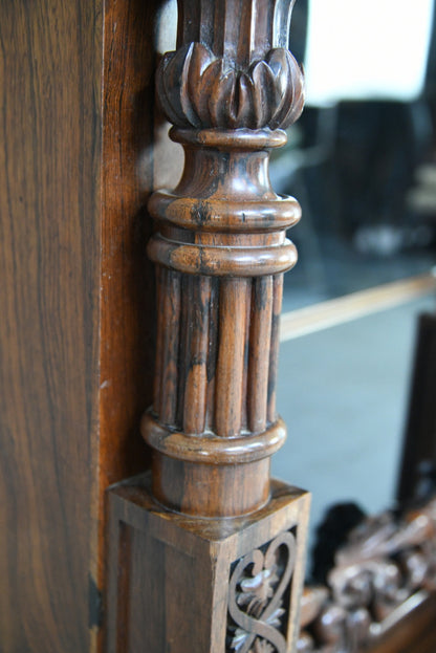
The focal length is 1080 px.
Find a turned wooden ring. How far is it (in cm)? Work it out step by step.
Location: (222, 258)
Opposite edges: (148, 254), (296, 262)
Size in pixels = √((296 - 148)² + (262 - 254)²) = 148 px
Physical size ≈ 6.5 cm
Depth = focal length · physical size / size in pixels = 1080 · 6.5 / 148 = 47.4 cm
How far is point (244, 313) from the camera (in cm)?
48.7
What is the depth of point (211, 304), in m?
0.49
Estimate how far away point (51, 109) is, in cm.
50.0
